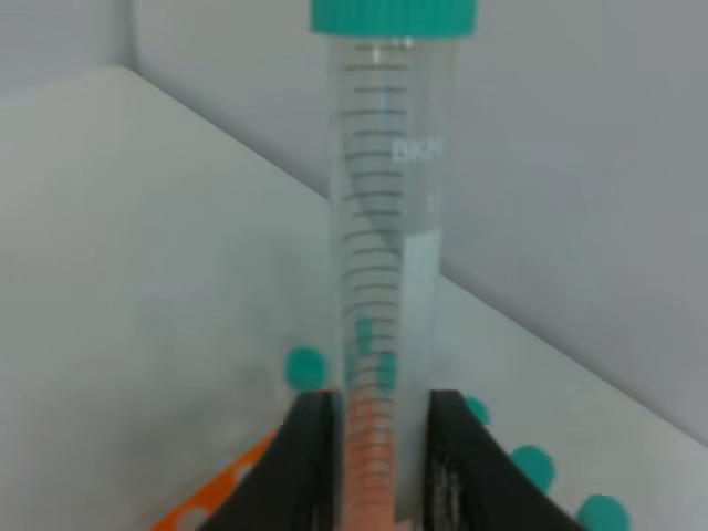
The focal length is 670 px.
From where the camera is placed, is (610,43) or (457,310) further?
(457,310)

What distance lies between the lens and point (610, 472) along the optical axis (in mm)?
460

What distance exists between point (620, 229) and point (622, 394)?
13.5 centimetres

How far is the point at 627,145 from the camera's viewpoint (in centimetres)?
43.4

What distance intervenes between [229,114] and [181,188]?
0.408ft

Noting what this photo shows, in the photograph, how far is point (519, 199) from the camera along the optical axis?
1.682 ft

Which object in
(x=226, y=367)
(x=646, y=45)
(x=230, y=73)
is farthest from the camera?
(x=230, y=73)

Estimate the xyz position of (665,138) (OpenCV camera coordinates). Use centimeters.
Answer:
(18.8, -7.8, 41.5)

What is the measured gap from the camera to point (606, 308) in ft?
1.652

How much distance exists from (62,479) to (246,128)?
16.02 inches

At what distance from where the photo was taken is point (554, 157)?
47.5 centimetres

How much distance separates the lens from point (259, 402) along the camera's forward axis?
0.465 metres

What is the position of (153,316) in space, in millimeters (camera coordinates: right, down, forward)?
(-153, 38, 508)

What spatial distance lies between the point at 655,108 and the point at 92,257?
1.391ft

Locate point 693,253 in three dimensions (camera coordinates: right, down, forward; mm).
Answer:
(216, -8, 437)

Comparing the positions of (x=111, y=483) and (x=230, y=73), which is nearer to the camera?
(x=111, y=483)

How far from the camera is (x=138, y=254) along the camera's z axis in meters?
0.555

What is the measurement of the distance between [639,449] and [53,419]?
15.57 inches

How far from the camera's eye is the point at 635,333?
0.496 m

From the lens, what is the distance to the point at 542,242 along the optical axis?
518mm

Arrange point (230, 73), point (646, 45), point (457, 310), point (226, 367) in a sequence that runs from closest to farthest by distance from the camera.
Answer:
point (646, 45), point (226, 367), point (457, 310), point (230, 73)

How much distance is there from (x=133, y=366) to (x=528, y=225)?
0.308 meters

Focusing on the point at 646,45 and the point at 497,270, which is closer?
the point at 646,45
